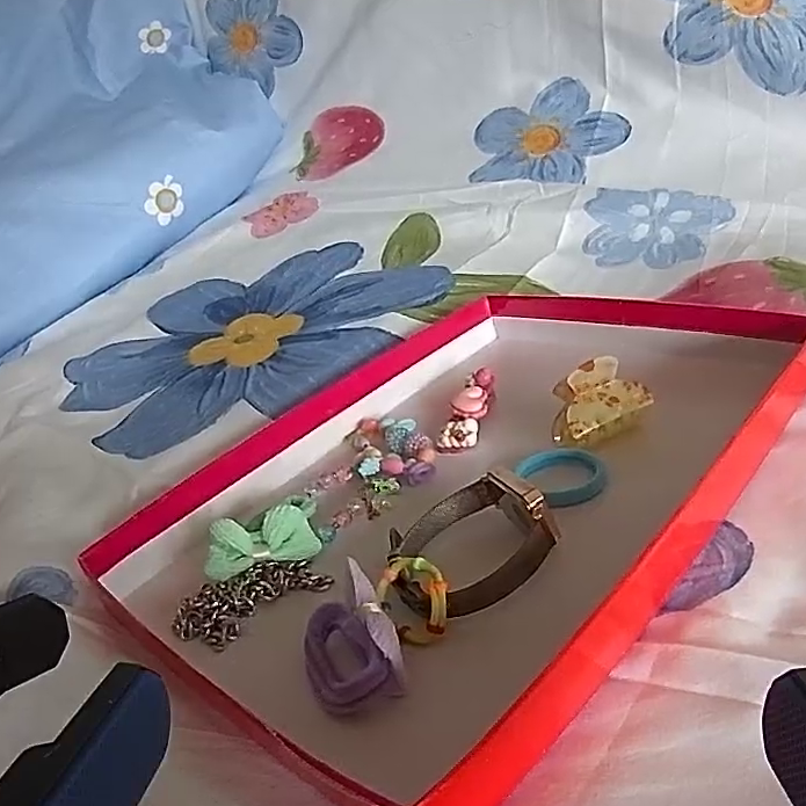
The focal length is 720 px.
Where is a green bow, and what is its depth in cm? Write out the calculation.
Pixel: (282, 538)
Endpoints: (207, 553), (311, 527)
Size in pixels = sqrt((311 - 207)^2 + (553 - 527)^2) = 107 px
Real size: about 4.3 cm
Depth = focal length * real size / size in pixels = 720 * 4.3 / 107 = 28.9 cm
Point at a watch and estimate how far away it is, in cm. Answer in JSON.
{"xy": [507, 491], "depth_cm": 26.0}
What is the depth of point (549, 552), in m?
0.239
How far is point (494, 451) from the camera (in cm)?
32.4
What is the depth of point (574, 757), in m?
0.172
